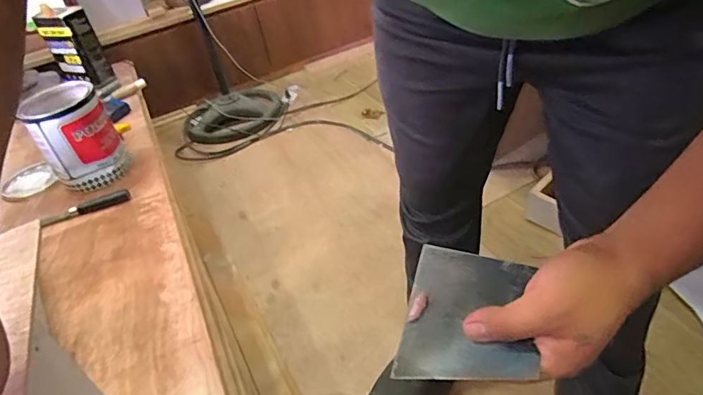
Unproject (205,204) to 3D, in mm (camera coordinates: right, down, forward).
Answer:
(-456, 21, 1477)

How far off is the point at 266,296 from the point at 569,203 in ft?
2.681

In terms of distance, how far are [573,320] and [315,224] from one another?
1.151 m

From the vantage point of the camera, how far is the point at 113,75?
154.0 centimetres

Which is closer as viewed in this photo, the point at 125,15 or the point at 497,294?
the point at 497,294

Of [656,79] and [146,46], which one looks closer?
[656,79]

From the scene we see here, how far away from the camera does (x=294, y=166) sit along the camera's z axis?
5.403 feet

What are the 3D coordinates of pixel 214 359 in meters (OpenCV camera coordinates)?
(-0.200, 0.237, 0.689)

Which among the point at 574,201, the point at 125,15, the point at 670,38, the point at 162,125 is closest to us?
the point at 670,38

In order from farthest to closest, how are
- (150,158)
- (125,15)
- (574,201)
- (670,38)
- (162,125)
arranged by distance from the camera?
(162,125) → (125,15) → (150,158) → (574,201) → (670,38)

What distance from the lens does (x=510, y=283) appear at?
0.350 metres

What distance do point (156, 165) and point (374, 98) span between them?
1010 mm

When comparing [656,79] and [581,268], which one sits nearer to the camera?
[581,268]

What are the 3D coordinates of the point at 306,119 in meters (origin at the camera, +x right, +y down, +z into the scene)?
(-0.177, -0.300, 1.833)

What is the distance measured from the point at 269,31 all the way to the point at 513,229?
4.367 ft

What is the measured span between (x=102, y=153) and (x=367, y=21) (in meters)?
1.459

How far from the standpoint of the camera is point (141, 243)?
92.1 centimetres

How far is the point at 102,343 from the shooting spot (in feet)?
2.429

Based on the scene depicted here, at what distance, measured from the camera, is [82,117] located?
3.296 ft

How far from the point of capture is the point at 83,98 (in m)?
1.001

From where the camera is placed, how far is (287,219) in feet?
4.759

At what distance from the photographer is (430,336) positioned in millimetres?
352

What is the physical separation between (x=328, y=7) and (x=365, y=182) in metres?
1.002
